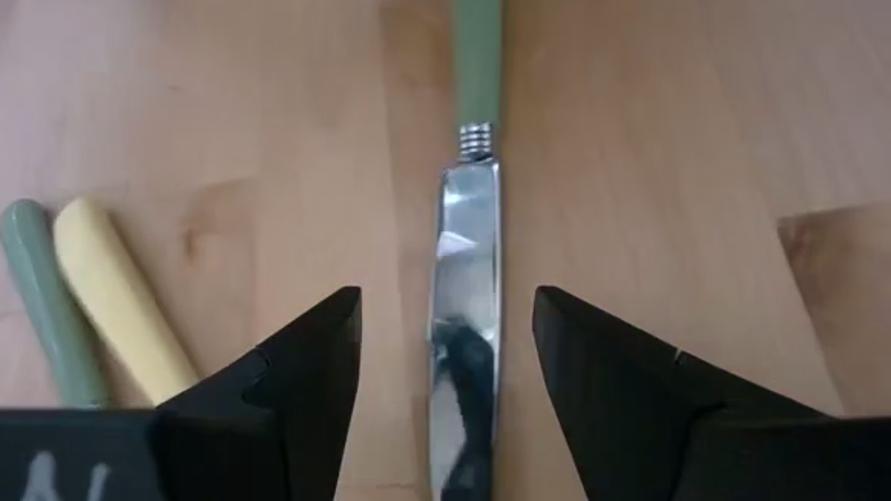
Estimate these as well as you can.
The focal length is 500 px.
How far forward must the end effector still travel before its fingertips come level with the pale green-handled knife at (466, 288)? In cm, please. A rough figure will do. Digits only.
1
